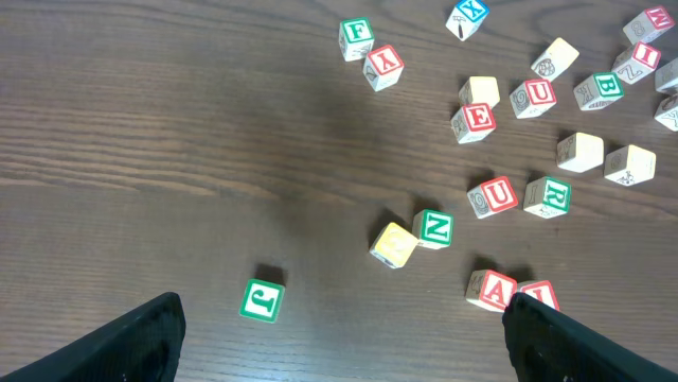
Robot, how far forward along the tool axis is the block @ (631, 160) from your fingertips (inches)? Looks like 10.4 inches.
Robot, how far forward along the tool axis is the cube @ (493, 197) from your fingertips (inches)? Looks like 8.8 inches.
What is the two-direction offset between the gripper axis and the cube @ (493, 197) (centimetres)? The alignment correction needed for the cube @ (493, 197) in the gripper's own frame is 14.5 centimetres to the right and 7.8 centimetres down.
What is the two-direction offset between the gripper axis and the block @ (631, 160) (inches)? You'd move 11.9 inches to the right and 2.2 inches down.
